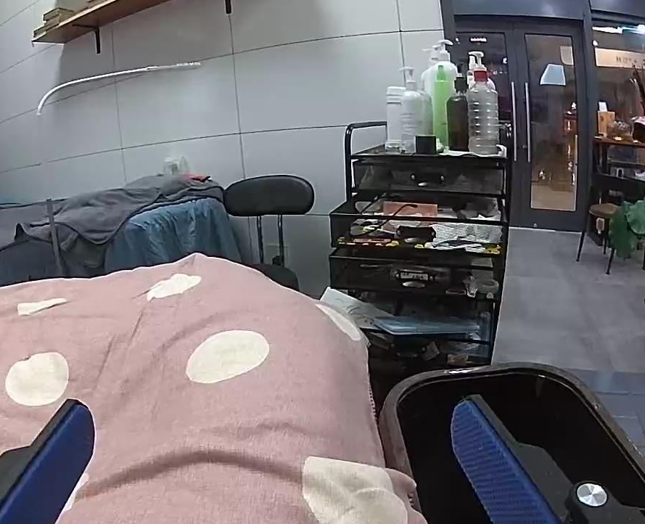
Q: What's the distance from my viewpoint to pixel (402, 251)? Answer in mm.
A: About 801 millimetres from the camera.
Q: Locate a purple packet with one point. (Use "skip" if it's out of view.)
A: skip
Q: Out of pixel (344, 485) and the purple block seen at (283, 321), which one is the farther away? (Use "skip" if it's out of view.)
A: skip
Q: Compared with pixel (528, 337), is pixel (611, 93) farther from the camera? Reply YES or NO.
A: YES.
